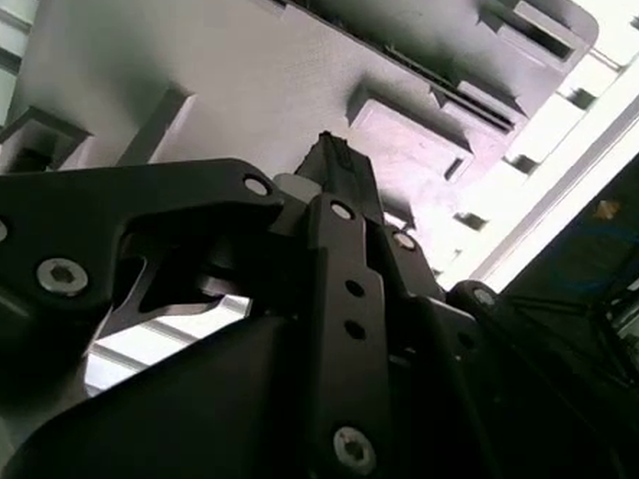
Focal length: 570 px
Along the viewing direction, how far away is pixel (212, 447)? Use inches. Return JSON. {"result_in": 2.6}
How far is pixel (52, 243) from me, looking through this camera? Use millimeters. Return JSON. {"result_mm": 78}
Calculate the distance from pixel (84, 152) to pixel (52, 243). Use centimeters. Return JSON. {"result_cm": 20.9}
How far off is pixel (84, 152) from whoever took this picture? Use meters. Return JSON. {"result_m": 0.268}
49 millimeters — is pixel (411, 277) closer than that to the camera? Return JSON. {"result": false}
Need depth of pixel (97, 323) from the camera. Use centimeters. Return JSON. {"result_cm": 7.5}
